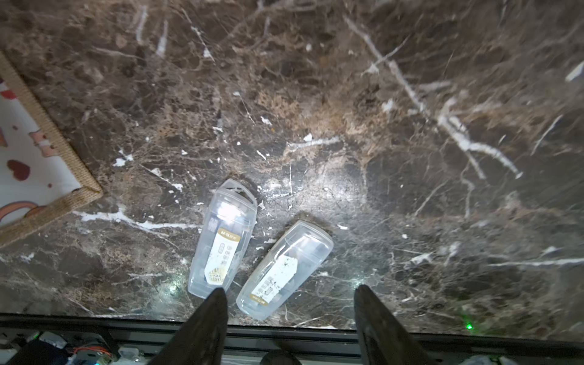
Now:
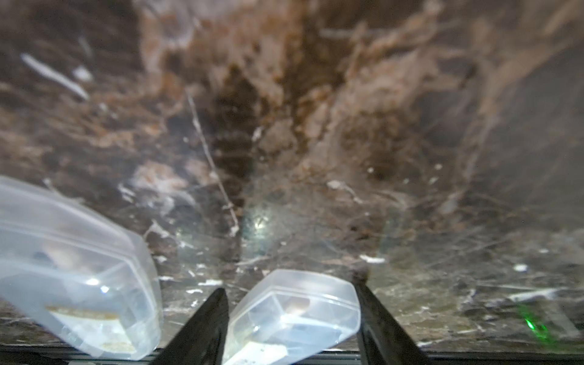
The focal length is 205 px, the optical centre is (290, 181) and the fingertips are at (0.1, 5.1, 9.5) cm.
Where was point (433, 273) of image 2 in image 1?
[369, 238]
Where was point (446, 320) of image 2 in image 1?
[389, 284]
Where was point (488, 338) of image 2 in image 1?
[422, 310]
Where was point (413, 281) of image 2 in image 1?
[362, 244]
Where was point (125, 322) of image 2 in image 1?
[239, 244]
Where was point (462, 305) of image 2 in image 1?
[392, 267]
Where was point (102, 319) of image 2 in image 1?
[233, 240]
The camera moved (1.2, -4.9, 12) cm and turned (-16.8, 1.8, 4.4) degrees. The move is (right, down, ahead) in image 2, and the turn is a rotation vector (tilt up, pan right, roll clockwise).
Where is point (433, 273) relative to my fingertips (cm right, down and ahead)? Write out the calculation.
Match in image 1: (369, 238)
Lens distortion: small
Without the rotation = (369, 238) rotated by (16.8, -1.8, -4.4) degrees = (361, 171)
Parallax in y = 171 - 273 = -102 px
Pixels from centre = 171 - 181 = -10 px
Depth = (focal length * move down - pixels from centre * move ahead) / parallax = (205 * (-4.9) - (-10) * 12) / (-102) = (-1004.5 - (-120)) / (-102) = -884.5 / (-102) = 8.7 cm
Right of the camera ≈ 6.0 cm
Down from the camera ≈ 3.6 cm
Offset = (right, down, depth) - fingertips = (6.0, 3.6, 8.7) - (0.1, 5.1, 9.5) = (5.9, -1.5, -0.8) cm
Would closing now pinch that exact spot? no
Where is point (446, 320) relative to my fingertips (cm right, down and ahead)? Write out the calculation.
Match in image 1: (389, 284)
Lens distortion: small
Without the rotation = (389, 284) rotated by (16.8, -1.8, -4.4) degrees = (378, 209)
Parallax in y = 209 - 320 = -111 px
Pixels from centre = 209 - 181 = 28 px
Depth = (focal length * move down - pixels from centre * move ahead) / parallax = (205 * (-4.9) - 28 * 12) / (-111) = (-1004.5 - 336) / (-111) = -1340.5 / (-111) = 12.1 cm
Right of the camera ≈ 9.2 cm
Down from the camera ≈ 7.7 cm
Offset = (right, down, depth) - fingertips = (9.2, 7.7, 12.1) - (0.1, 5.1, 9.5) = (9.1, 2.6, 2.6) cm
Would closing now pinch that exact spot? no
